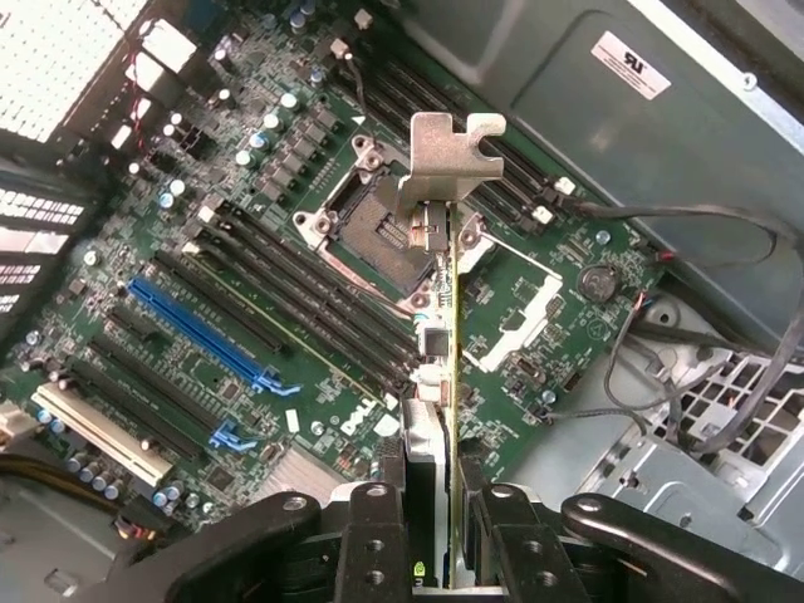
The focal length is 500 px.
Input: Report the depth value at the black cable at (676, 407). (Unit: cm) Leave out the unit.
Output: 30.0
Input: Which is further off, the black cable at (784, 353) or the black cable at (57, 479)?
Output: black cable at (57, 479)
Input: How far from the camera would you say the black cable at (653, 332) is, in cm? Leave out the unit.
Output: 31.3
